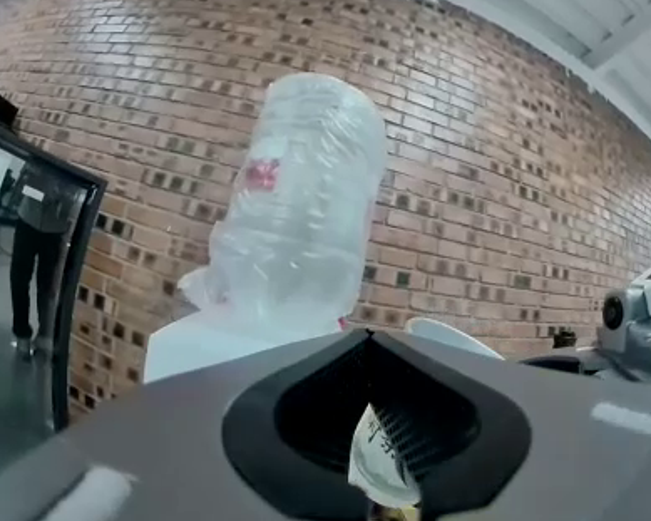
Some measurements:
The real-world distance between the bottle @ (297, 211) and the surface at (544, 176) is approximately 106.4cm.
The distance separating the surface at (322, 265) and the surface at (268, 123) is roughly 23.6cm.
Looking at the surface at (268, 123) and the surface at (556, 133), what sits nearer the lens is the surface at (268, 123).
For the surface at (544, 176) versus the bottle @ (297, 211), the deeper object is the surface at (544, 176).
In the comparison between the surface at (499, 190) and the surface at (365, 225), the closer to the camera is the surface at (365, 225).
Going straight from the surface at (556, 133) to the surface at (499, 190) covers 55.9cm.
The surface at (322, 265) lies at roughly 36.7cm from the camera.
